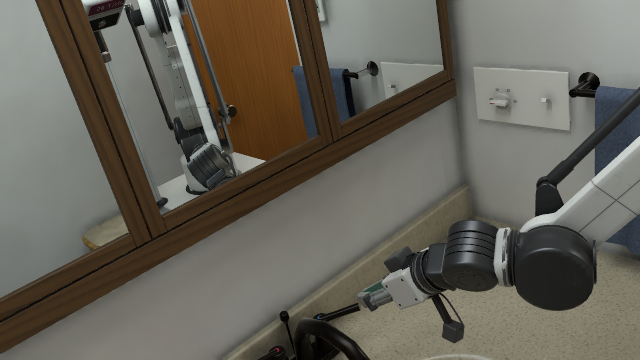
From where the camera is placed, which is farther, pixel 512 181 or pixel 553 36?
pixel 512 181

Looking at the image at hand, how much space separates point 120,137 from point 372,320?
617mm

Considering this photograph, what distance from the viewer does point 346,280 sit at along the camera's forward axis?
3.697 ft

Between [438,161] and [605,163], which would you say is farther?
[438,161]

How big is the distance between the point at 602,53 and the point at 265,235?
677 mm

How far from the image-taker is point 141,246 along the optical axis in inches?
31.74

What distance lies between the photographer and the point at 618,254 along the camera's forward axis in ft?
3.744

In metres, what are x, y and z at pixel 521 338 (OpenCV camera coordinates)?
(0.355, 0.279, 0.990)

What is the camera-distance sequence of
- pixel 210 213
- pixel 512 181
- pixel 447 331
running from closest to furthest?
1. pixel 447 331
2. pixel 210 213
3. pixel 512 181

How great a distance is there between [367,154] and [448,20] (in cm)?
32.7

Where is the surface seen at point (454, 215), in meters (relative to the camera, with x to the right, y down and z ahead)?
(0.319, 0.084, 1.335)

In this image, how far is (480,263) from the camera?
2.318 feet

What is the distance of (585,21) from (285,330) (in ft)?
2.538

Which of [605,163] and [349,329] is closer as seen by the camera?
[605,163]

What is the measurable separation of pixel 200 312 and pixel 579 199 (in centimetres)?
60.5

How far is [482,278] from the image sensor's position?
2.354 ft

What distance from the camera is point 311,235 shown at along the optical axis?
1067 millimetres

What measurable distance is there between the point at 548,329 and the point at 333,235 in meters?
0.424

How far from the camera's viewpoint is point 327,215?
108.5 centimetres

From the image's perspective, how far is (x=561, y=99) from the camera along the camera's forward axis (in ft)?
3.548

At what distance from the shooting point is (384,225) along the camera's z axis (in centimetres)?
120.3

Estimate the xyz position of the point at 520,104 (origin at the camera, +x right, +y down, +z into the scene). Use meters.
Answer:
(0.411, -0.155, 1.153)

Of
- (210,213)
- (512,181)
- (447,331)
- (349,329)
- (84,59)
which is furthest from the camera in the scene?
(512,181)
